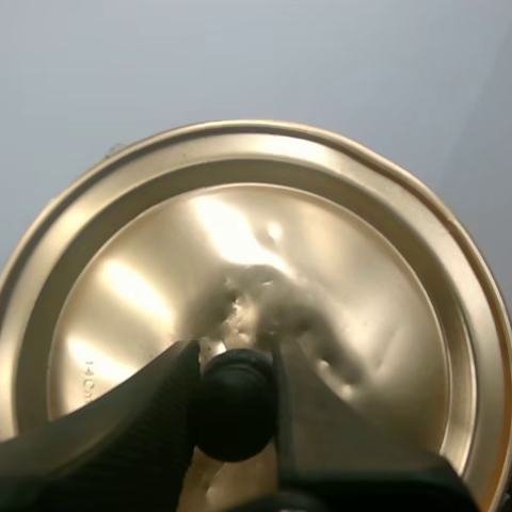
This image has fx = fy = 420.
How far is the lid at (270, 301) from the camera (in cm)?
13.4
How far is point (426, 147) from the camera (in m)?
0.487
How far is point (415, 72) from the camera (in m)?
0.454
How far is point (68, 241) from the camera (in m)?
0.136
